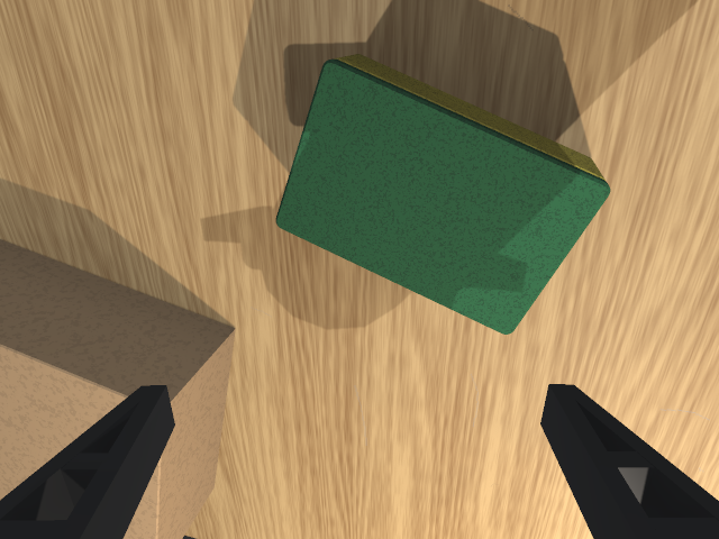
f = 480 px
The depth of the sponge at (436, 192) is 0.184 meters.
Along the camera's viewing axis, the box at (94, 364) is 0.247 meters out.
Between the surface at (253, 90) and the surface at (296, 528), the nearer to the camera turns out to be the surface at (253, 90).
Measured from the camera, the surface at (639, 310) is 0.225 meters away.
